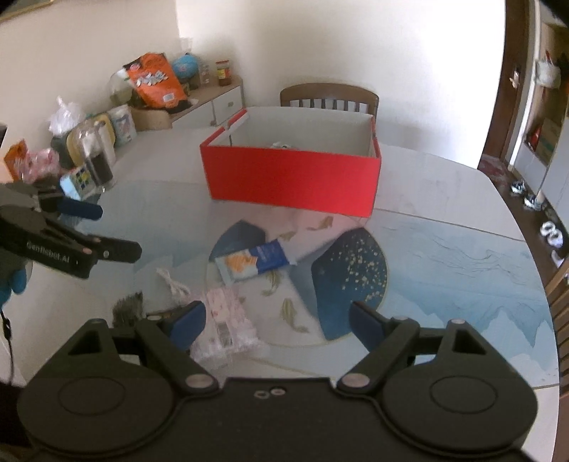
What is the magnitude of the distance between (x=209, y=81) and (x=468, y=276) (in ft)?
4.631

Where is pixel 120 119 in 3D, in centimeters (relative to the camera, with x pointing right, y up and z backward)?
(-51.9, 39.8, -68.3)

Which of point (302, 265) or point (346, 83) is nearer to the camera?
point (302, 265)

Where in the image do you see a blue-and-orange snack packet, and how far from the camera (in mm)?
(254, 263), 331 mm

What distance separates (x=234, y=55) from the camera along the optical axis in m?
1.079

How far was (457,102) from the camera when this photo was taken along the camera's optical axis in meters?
0.902

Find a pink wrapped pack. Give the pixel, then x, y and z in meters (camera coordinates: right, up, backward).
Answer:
(226,327), at (-0.052, -0.084, -0.245)

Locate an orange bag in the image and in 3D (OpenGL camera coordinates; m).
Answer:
(153, 82), at (-0.429, 0.542, -0.705)

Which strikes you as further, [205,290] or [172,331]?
[205,290]

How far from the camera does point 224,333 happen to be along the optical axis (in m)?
0.242

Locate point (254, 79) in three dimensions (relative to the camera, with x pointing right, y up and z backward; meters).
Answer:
(-0.126, 0.822, -1.153)

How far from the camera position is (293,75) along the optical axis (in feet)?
3.588

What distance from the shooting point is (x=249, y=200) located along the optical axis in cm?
44.3

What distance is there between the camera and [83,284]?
1.081 ft

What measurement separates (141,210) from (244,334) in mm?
345

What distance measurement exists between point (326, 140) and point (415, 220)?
257mm

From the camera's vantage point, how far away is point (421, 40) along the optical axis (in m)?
0.770

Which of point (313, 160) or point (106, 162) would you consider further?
point (106, 162)

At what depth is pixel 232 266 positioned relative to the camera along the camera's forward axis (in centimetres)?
32.9

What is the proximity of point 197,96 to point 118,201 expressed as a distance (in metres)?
0.784

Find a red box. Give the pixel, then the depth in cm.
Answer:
[292,178], 38.6 cm

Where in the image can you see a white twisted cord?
[173, 284]
